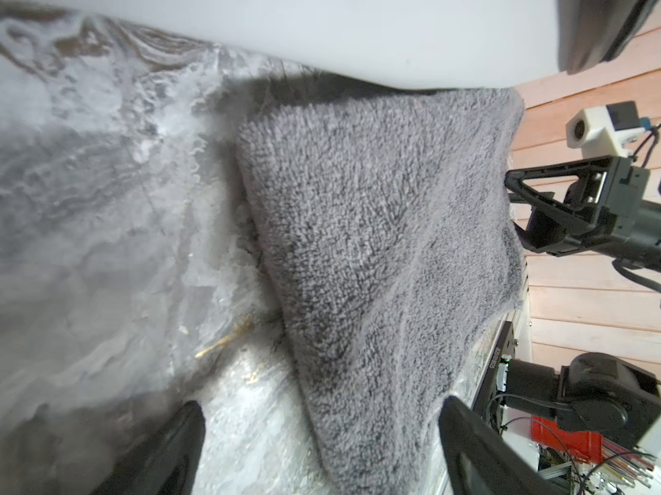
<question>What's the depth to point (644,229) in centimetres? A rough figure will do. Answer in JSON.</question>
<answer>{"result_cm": 26}</answer>
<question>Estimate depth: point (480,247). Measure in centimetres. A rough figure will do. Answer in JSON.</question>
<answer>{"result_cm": 24}</answer>
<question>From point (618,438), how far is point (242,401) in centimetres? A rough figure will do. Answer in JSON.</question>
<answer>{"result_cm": 43}</answer>
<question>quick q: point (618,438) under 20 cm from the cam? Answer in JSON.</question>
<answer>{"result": false}</answer>
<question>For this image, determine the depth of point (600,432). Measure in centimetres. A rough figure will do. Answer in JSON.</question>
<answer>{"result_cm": 32}</answer>
